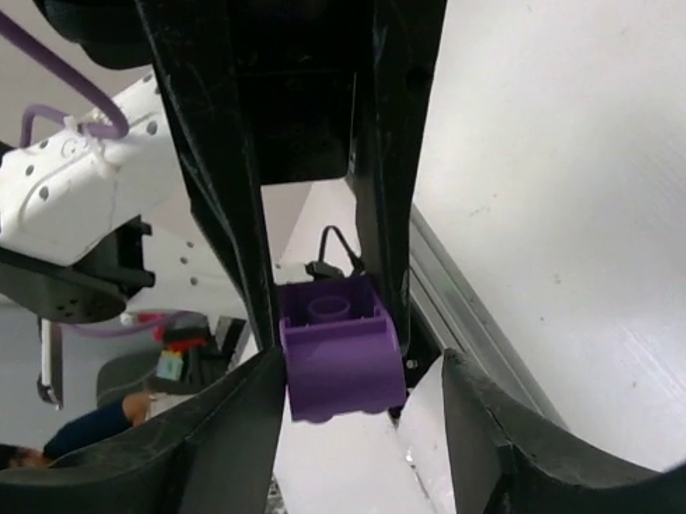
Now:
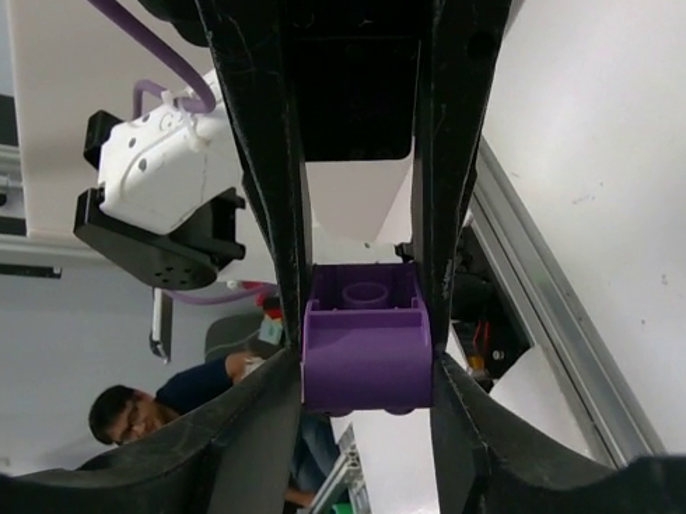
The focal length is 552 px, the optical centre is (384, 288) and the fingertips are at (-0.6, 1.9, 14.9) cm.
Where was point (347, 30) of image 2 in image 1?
[288, 65]
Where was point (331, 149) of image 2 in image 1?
[274, 173]
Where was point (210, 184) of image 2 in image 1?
[119, 211]
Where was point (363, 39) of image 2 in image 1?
[303, 73]
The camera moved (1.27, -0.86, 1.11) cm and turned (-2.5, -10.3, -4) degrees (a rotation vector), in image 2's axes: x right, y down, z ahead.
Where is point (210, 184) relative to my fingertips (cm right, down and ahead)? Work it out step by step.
Match in image 1: (119, 211)
Lens distortion: small, but the shift is too small to rely on once the turn is undone
Depth ≈ 35.4 cm
Right of the camera = (x - centre x) × depth / focal length = (210 - 384) × 35.4 / 552 = -11.2 cm
Down from the camera = (y - centre y) × depth / focal length = (184 - 288) × 35.4 / 552 = -6.7 cm
From the fingertips = (right, down, depth) - fingertips = (-11.2, -6.7, 35.4) - (-0.6, 1.9, 14.9) = (-10.6, -8.6, 20.5) cm
Would the fingertips close on that exact spot? no
